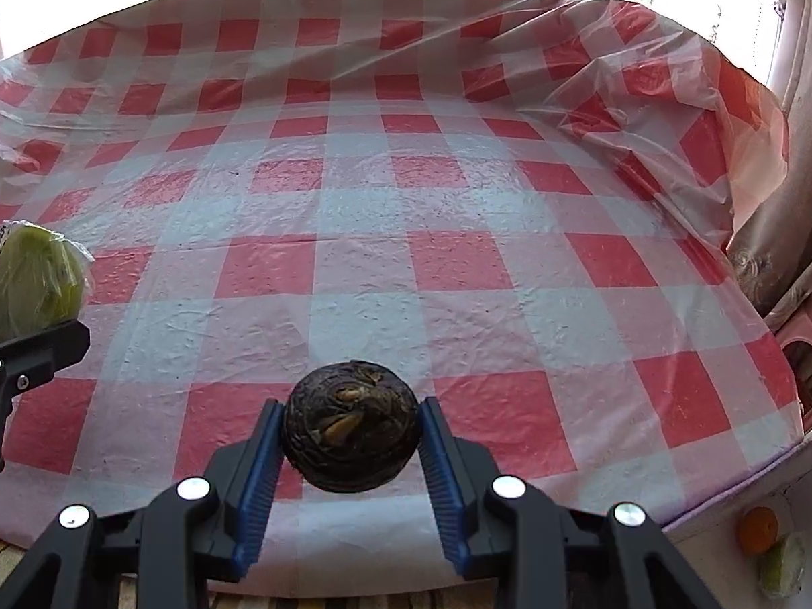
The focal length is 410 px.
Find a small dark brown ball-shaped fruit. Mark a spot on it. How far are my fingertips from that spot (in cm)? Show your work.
Where the fingertips would meet: at (356, 423), depth ≈ 12.9 cm
Small dark brown ball-shaped fruit: at (353, 429), depth ≈ 10.3 cm
Forward = object depth - fingertip depth = 10.3 - 12.9 = -2.6 cm
Right of the fingertips ≈ -0.1 cm
Down from the fingertips ≈ -0.6 cm
Straight-line distance = √(forward² + right² + down²) = √((-2.6)² + (-0.1)² + (-0.6)²) = 2.7 cm
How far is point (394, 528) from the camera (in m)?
0.14
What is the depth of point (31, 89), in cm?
40.5
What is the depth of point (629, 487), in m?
0.14
